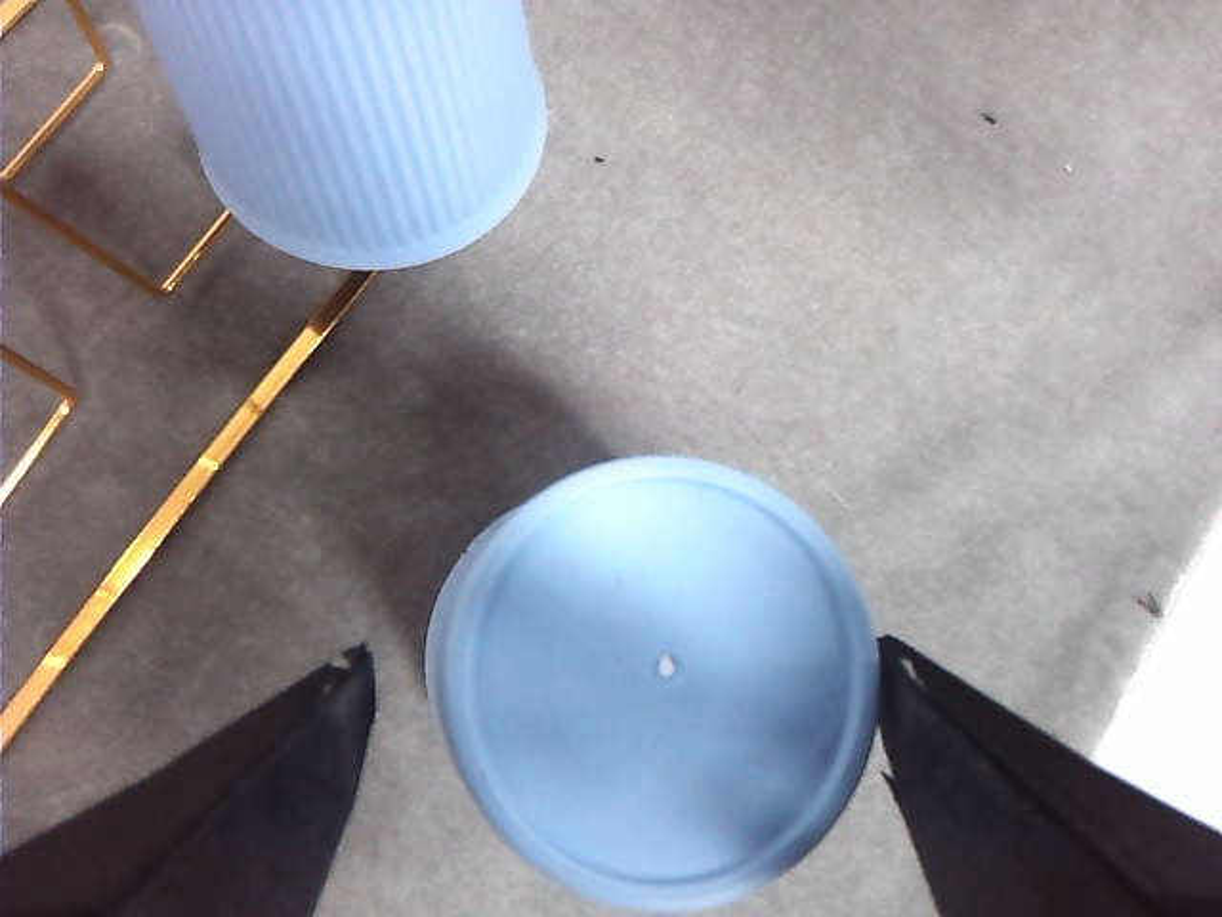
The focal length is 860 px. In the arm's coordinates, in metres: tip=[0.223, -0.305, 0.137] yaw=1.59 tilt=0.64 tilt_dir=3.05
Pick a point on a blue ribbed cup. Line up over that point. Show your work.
Blue ribbed cup: pixel (371, 132)
Where the gripper would land: (632, 668)
Offset right in the picture ≈ -0.048 m
Offset up in the picture ≈ 0.104 m
Picture right, in the arm's axes = (cos(yaw), sin(yaw)) = (cos(1.59), sin(1.59)) = (-0.019, 1.000)
Picture up, in the arm's axes = (-sin(yaw), cos(yaw)) = (-1.000, -0.019)
Move = offset right · picture right + offset up · picture up = -0.048 · (-0.019, 1.000) + 0.104 · (-1.000, -0.019) = (-0.103, -0.050) m
Goal = tip + move = (0.223, -0.305) + (-0.103, -0.050) = (0.120, -0.355) m
Distance to move = √((-0.103)² + (-0.050)²) = 0.114 m
Lined up already (within 0.02 m)? 0.114 ≥ 0.02, so no
